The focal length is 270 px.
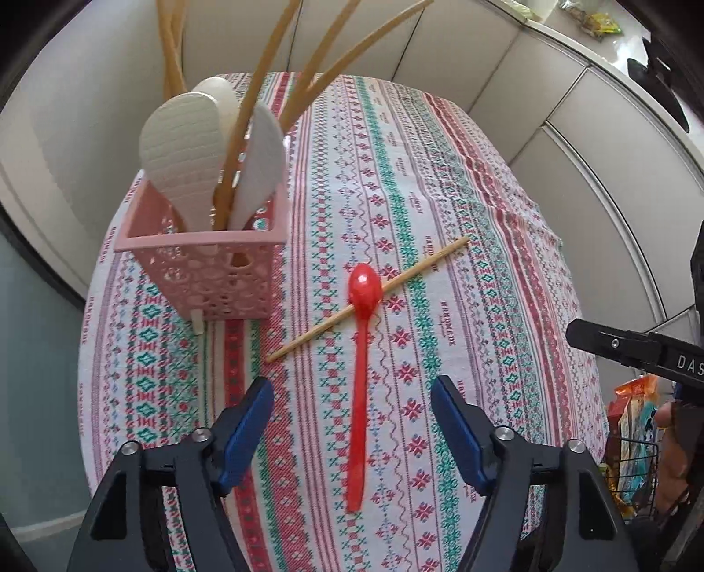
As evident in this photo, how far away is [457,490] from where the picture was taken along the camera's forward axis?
17.4 cm

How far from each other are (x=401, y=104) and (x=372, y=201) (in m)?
0.33

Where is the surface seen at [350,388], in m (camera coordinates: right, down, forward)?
(-0.002, 0.056, 0.186)

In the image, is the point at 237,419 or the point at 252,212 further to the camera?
the point at 252,212

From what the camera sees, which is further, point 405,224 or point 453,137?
point 453,137

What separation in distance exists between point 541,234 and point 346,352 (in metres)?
0.36

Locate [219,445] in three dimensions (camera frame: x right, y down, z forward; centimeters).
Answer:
(-4.1, 4.1, 6.7)

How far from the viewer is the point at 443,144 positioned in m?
0.38

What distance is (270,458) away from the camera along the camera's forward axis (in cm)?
15.2

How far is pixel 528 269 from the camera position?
30.0 centimetres

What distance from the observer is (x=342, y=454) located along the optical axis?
16.6 centimetres

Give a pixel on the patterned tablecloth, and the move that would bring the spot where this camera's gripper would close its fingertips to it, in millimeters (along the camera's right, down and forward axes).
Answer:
(462, 247), offset (119, -102, 144)

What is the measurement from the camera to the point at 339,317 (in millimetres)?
200

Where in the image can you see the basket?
(634, 445)

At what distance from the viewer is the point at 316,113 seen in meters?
0.32

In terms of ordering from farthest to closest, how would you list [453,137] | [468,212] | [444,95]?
[444,95] > [453,137] > [468,212]

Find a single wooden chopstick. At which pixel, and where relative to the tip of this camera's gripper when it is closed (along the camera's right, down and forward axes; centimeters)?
[409,273], offset (4.9, -6.5, 10.1)

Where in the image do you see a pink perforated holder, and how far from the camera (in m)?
[207, 273], 0.116 m

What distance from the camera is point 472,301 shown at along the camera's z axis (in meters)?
0.25

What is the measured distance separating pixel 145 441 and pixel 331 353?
15.4 centimetres

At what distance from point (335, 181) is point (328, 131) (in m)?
0.11

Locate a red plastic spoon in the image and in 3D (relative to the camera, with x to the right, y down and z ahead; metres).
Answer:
(361, 352), at (0.006, 0.032, 0.197)
